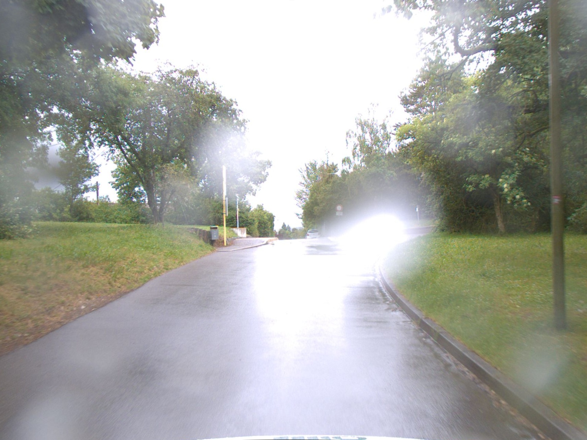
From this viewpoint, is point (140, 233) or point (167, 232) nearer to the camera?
point (140, 233)

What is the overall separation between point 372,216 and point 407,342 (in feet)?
161

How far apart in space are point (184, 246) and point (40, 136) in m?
7.90

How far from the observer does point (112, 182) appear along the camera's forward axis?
159 ft

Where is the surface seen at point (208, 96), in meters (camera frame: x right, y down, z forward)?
(-3.60, -4.99, 25.12)

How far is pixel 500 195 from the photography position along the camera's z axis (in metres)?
22.1

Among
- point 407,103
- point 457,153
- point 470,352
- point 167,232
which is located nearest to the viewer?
point 470,352

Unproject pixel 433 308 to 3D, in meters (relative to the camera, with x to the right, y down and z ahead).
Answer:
(2.01, 1.21, 8.55)

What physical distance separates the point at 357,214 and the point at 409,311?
4721 centimetres

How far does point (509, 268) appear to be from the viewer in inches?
457

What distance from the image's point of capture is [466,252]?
14.8 m

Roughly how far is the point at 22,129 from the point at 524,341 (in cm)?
1721

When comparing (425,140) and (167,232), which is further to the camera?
(425,140)

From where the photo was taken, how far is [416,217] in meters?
48.6

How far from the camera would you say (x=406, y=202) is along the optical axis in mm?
56361

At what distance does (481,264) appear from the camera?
40.1ft

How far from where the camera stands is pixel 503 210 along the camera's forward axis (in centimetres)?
2245

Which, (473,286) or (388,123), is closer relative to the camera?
(473,286)

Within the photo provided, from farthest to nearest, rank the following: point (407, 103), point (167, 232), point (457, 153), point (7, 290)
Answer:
point (407, 103), point (457, 153), point (167, 232), point (7, 290)

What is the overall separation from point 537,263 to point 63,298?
9.12 m

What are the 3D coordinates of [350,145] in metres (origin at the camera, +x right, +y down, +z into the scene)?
(5.07, -6.28, 52.31)

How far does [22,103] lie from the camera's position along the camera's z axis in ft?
65.3

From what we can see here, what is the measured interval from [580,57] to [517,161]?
37.0ft
